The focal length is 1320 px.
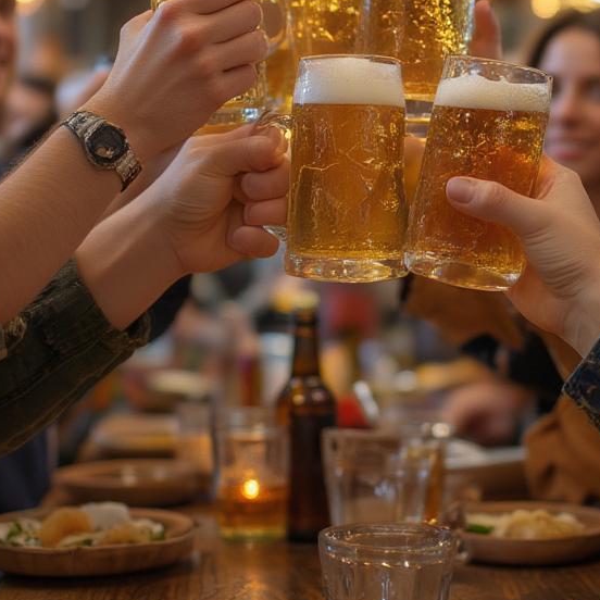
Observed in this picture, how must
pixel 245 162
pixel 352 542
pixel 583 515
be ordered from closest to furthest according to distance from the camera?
pixel 352 542, pixel 245 162, pixel 583 515

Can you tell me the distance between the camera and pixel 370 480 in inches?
74.0

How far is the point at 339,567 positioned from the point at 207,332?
370cm

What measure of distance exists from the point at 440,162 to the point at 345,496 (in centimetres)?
63

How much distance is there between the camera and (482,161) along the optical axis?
4.60ft

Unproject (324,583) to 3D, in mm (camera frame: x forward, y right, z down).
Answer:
(1332, 25, 279)

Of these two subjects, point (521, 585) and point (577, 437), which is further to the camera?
point (577, 437)

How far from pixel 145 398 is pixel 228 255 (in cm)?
217

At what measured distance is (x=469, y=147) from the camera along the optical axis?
1.41 meters

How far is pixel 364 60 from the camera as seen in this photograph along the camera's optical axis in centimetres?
141

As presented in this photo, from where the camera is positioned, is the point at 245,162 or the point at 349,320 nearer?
the point at 245,162

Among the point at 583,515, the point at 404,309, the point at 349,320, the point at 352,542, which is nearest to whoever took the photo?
the point at 352,542

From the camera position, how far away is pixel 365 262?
1.46 metres

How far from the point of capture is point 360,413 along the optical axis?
248cm

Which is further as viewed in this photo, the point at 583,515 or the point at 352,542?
the point at 583,515

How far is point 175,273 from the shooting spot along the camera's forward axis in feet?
5.64

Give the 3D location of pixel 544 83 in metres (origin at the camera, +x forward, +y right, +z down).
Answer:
(1.44, 0.27, -0.24)

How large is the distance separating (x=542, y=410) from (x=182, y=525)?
1.14 m

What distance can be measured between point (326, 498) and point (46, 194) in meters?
0.83

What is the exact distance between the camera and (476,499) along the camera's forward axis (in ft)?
7.55

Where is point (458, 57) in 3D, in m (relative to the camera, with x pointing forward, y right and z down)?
(1.42, 0.17, -0.26)

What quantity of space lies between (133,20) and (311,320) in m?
0.72

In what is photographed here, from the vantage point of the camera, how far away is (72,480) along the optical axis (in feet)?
7.97
